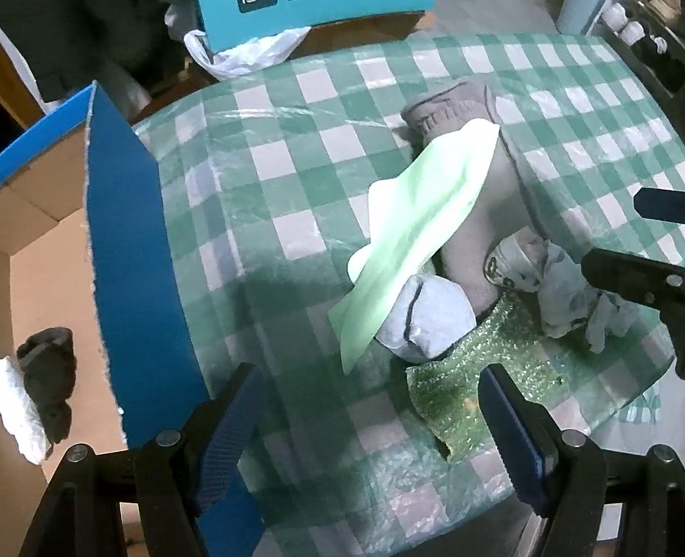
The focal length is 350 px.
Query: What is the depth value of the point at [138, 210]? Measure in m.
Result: About 0.204 m from the camera.
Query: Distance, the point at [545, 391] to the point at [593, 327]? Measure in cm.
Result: approx 5.6 cm
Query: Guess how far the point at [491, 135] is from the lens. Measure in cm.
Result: 20.9 cm.
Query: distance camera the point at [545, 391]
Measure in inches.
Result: Its depth is about 8.0 in.
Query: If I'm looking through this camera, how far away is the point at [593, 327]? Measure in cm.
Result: Approximately 18.9 cm.
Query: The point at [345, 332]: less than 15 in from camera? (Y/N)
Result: Y
